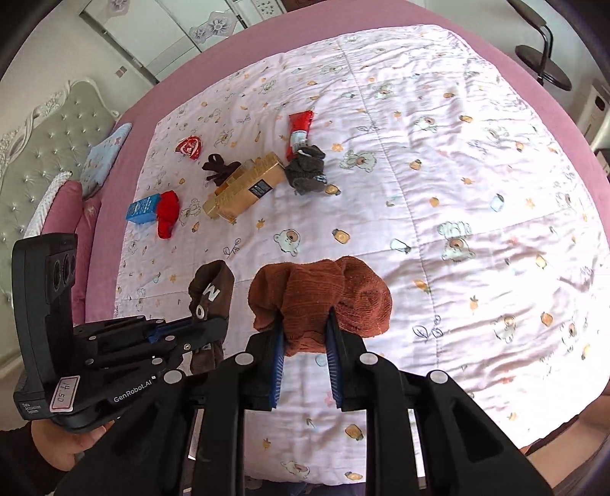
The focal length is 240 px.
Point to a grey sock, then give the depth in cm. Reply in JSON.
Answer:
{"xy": [307, 169], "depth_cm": 29.6}

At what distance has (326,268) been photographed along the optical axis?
0.120 m

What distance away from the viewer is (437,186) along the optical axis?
262 millimetres

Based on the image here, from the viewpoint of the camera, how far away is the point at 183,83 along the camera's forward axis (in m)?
0.805

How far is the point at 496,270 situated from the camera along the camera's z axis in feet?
0.674

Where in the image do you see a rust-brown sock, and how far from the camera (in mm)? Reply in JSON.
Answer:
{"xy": [324, 298], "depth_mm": 111}

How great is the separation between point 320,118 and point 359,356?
410 mm

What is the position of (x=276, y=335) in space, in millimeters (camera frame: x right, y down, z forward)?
(-11, 33, 95)

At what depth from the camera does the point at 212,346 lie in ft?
0.538

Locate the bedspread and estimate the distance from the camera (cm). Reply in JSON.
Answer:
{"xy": [457, 171], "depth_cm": 25.4}

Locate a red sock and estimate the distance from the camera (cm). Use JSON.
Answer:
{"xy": [167, 213], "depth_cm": 41.1}

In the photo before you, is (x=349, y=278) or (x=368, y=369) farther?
(x=349, y=278)

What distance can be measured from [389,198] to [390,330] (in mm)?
166

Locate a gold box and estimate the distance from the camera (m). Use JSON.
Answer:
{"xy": [244, 187], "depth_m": 0.331}

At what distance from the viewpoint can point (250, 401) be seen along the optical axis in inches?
2.50

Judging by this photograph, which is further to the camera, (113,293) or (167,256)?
(113,293)

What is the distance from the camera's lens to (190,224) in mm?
415

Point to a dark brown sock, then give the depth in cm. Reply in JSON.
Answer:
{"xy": [219, 168], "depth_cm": 41.8}

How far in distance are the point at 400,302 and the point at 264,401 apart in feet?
0.714

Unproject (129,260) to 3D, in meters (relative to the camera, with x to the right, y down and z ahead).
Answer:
(-0.464, 0.011, 0.497)

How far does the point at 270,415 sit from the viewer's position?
0.249 metres

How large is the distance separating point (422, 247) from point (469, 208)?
0.279ft

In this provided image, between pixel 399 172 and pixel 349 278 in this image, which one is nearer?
pixel 349 278
